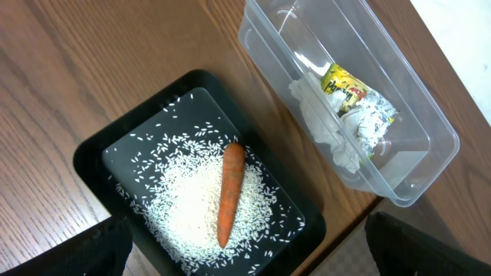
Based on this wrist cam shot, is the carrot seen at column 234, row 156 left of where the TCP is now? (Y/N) Y
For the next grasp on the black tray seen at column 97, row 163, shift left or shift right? left
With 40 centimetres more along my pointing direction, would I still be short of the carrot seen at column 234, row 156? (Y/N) N
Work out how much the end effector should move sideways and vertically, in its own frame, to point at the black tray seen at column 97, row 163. left 0.178 metres, then down 0.085 metres
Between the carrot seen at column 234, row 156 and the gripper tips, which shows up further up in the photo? the carrot seen at column 234, row 156
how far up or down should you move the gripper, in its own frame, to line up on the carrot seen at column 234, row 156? down 0.085 metres
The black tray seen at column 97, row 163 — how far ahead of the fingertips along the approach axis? 0.181 metres
